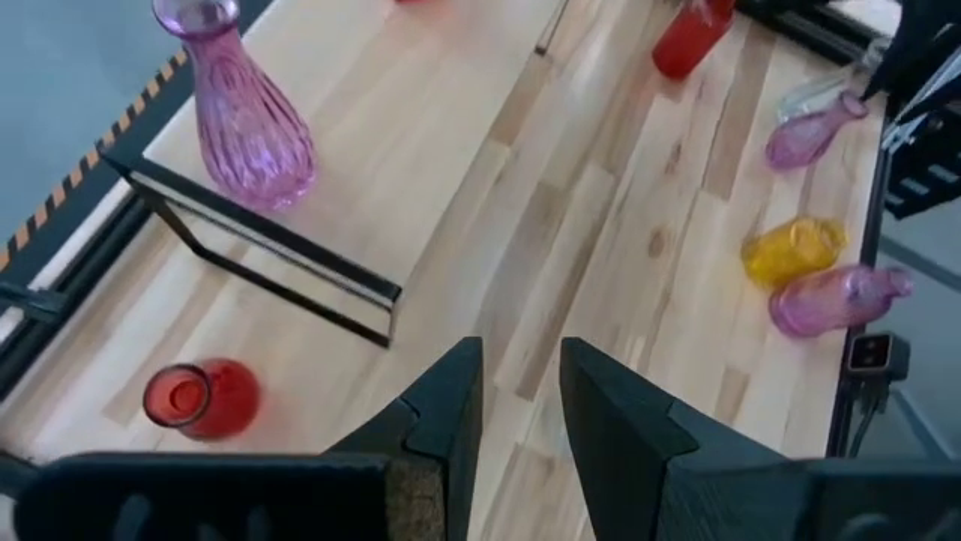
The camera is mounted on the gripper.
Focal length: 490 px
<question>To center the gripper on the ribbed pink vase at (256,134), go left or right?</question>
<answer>left</answer>
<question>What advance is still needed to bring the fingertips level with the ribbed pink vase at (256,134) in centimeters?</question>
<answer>approximately 19.2 cm</answer>
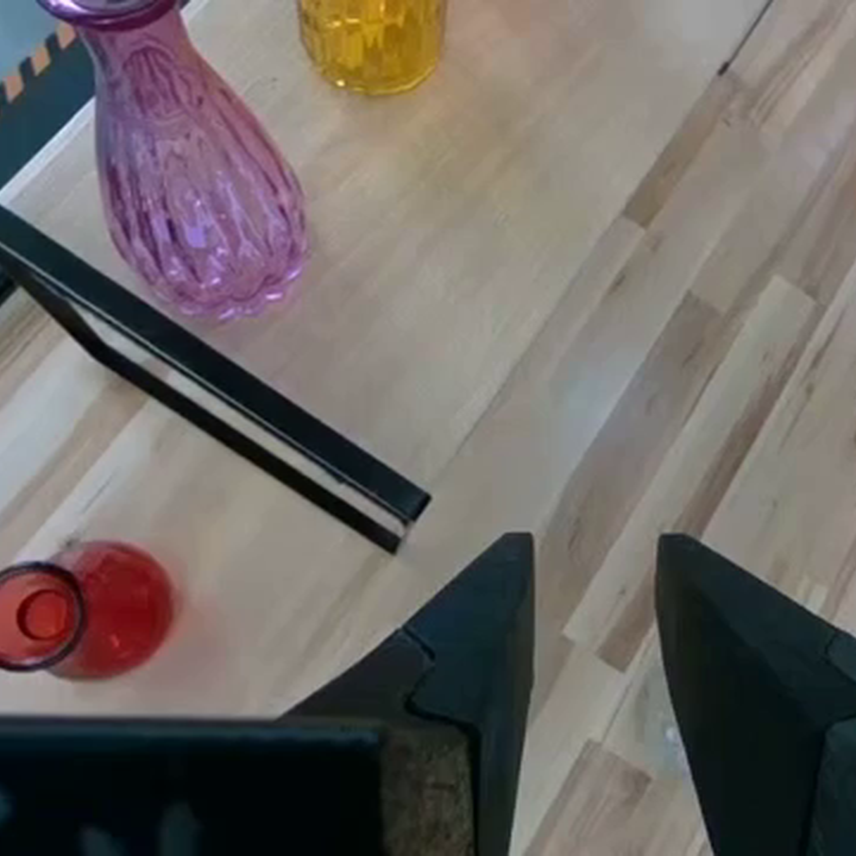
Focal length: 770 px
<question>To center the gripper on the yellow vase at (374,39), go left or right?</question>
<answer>left</answer>
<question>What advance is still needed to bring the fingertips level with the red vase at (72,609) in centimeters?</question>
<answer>approximately 17.2 cm</answer>
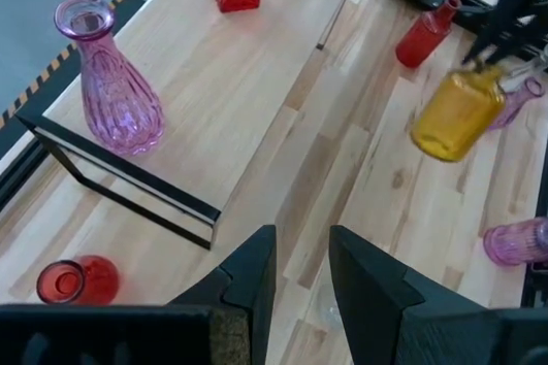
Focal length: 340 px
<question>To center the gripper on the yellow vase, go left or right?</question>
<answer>right</answer>
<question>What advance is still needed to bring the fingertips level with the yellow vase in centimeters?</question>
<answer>approximately 21.5 cm</answer>
